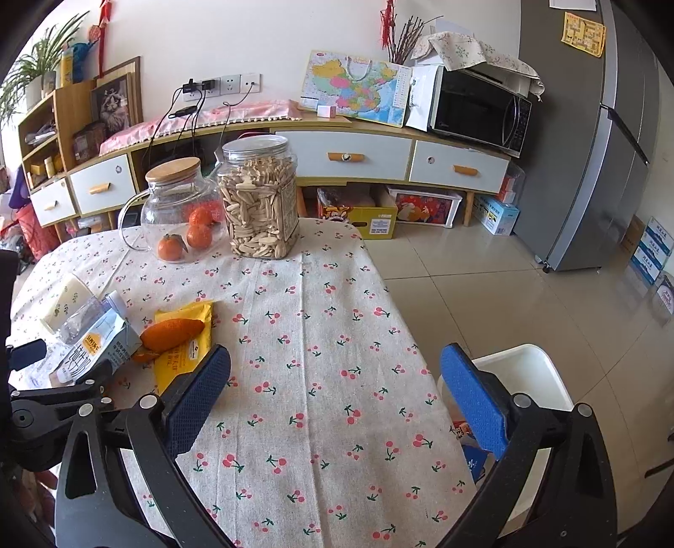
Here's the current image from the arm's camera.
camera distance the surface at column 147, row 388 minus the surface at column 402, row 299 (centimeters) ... -56.6
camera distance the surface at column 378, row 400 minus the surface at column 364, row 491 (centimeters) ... 6.5
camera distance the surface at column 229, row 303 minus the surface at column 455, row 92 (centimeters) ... -37.1
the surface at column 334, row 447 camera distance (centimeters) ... 17.5
